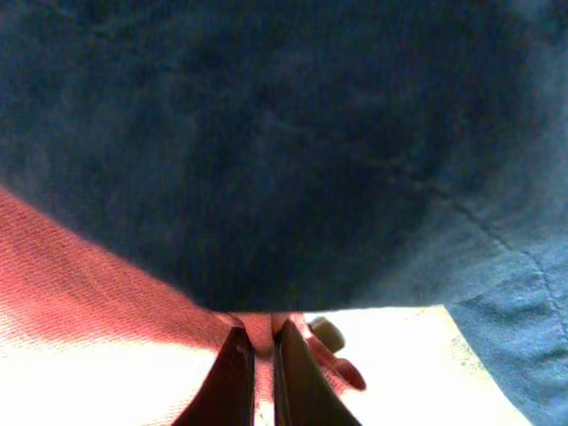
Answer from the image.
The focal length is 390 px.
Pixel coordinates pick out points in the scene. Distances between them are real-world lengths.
Judging from the image, how far is pixel (536, 379) from pixel (495, 311)?
Answer:
About 1 in apart.
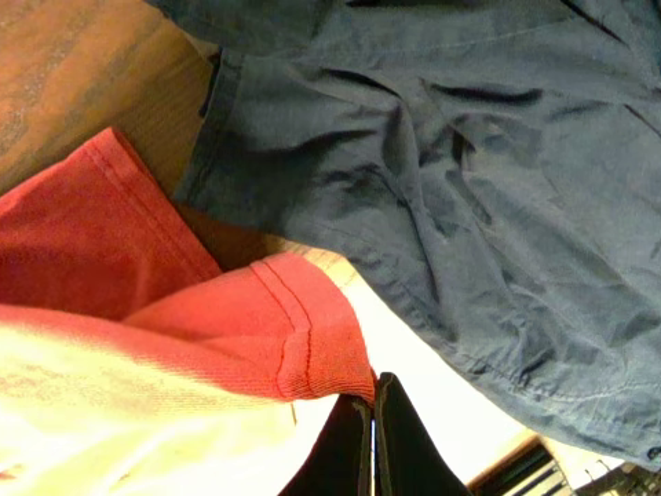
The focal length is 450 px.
Judging from the image, how far is pixel (645, 108) from pixel (48, 59)?
Answer:
About 12 in apart.
